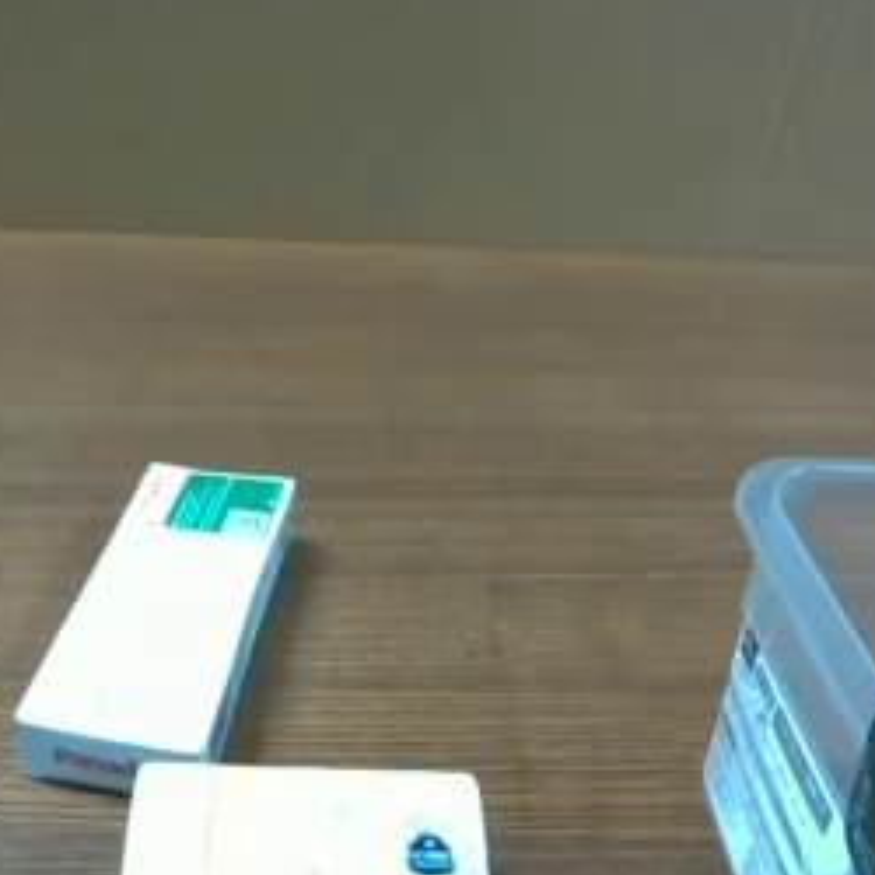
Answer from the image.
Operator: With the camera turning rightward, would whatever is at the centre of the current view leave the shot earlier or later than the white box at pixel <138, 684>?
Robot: later
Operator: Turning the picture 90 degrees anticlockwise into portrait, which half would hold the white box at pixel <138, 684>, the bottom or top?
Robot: bottom
